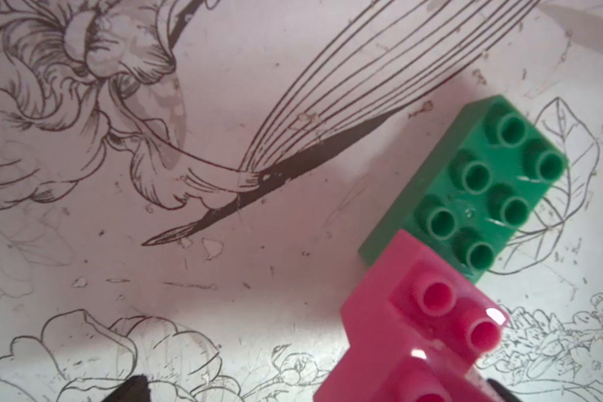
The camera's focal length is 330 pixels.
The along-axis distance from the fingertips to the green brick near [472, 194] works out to 29 mm.
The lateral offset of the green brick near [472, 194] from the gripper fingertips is 48 mm to the right.
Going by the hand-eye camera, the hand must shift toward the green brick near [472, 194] up.
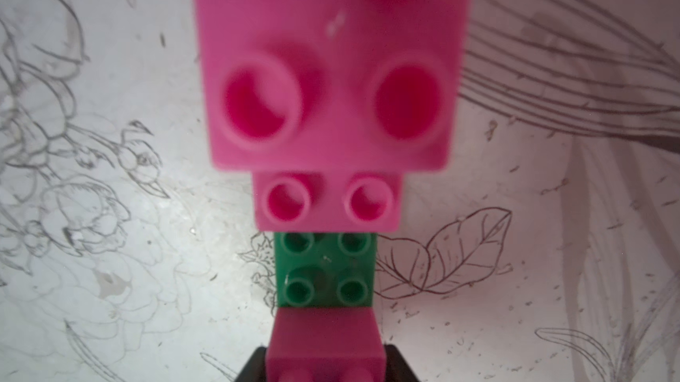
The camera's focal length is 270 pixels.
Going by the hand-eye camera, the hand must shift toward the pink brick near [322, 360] up.
